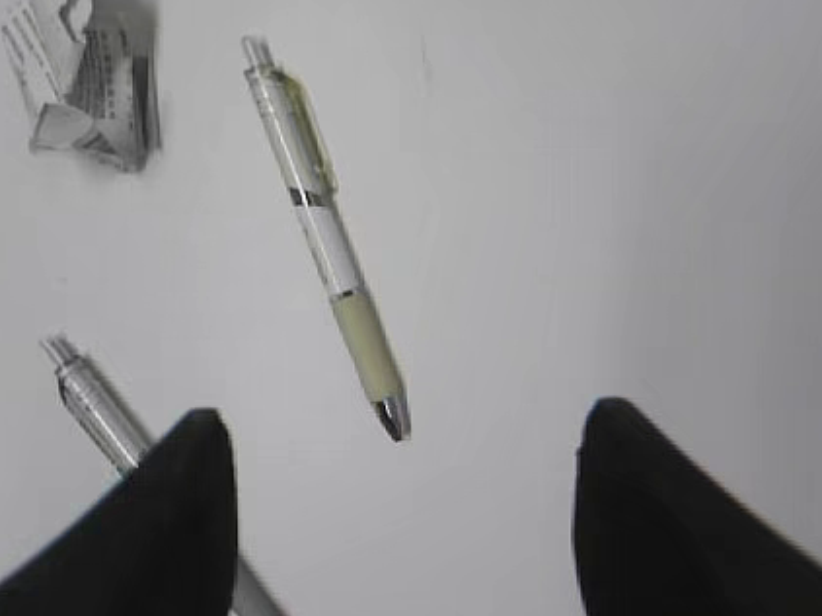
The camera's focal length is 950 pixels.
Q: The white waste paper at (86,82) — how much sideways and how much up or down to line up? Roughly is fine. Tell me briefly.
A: I'd say 4 inches to the left and 0 inches up.
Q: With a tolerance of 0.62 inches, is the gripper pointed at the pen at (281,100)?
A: No
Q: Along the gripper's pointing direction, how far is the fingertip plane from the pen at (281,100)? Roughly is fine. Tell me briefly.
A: 8 inches ahead.
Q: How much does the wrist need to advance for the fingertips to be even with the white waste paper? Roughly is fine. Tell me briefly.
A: 9 inches along the approach axis.
